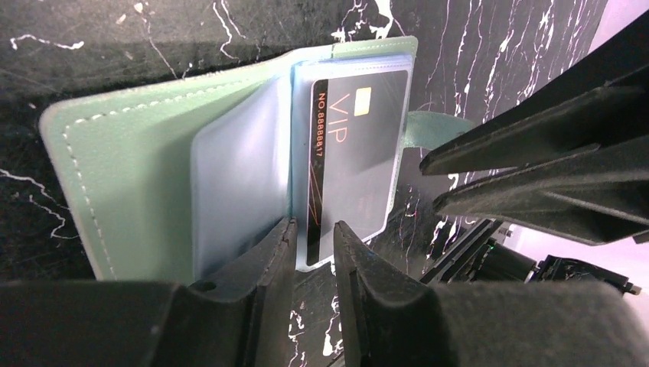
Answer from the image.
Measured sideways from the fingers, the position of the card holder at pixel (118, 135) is 5.0 centimetres left.
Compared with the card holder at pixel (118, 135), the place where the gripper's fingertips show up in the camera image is lower.
